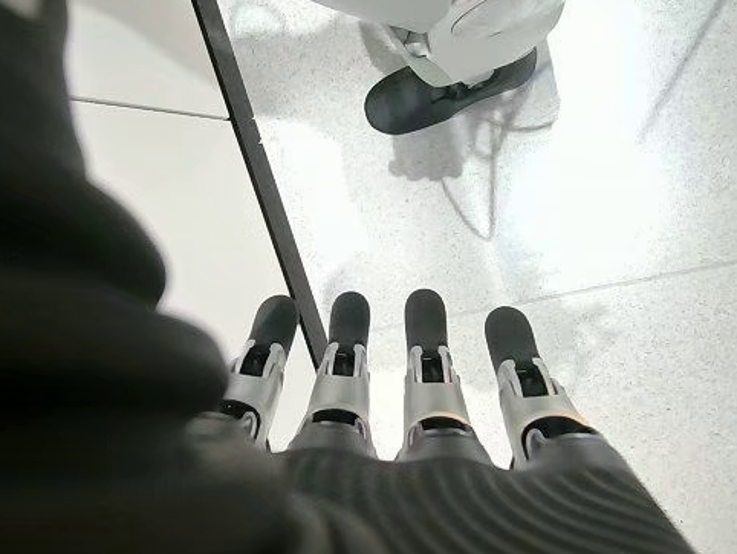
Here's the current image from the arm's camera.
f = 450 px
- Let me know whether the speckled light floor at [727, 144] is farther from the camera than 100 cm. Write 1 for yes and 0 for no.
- 0
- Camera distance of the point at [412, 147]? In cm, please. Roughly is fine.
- Around 56 cm.
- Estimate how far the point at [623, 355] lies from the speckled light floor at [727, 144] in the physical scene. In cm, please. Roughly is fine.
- Somewhere around 23 cm.
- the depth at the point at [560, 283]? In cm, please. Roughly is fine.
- About 53 cm from the camera.
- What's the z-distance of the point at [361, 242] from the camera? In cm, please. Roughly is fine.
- Roughly 58 cm from the viewpoint.
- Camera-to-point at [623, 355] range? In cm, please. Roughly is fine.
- Depth: 52 cm.
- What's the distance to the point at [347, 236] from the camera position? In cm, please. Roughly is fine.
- 58 cm from the camera.
